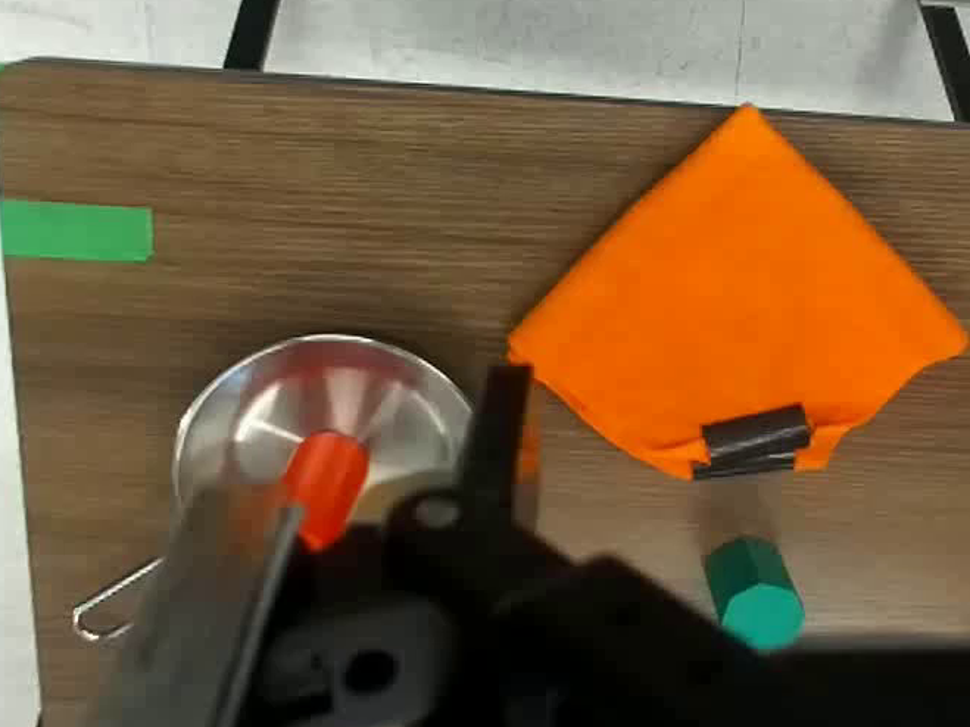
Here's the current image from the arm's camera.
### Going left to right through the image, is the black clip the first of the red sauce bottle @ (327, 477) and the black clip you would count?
no

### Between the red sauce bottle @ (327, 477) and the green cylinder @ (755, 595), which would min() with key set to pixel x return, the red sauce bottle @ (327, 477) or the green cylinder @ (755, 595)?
the red sauce bottle

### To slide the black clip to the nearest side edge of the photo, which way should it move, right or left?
right

